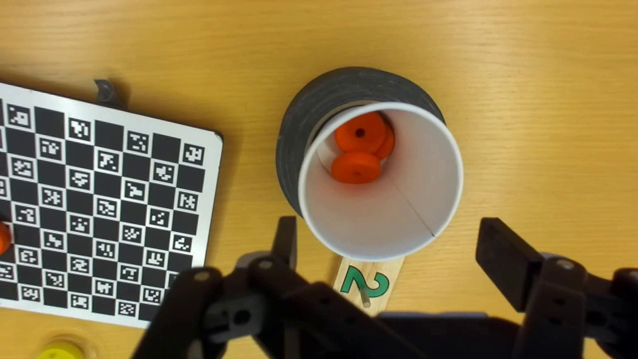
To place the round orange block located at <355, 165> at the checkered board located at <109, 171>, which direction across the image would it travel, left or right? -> left
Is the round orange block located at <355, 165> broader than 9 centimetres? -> no
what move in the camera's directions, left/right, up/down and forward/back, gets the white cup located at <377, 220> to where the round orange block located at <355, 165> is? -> 1.1 centimetres to the left, 3.7 centimetres up, 3.0 centimetres forward
